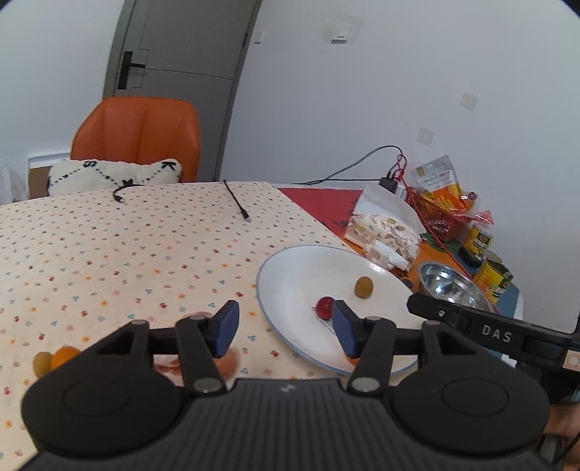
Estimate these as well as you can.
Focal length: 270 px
Question: Tell me if the plate near (290,265) is beyond 40 cm from the camera.
Answer: No.

Question: What depth would a depth sensor at the camera report for the spot at (252,374), in cm? Round it.
Answer: 22 cm.

Question: What's the distance between the plate near (290,265) and the spot at (228,53), in cm? Round it.
Answer: 173 cm.

Question: Estimate the distance between the camera and the spot at (210,100). In cm, please. Round it.
Answer: 157 cm.

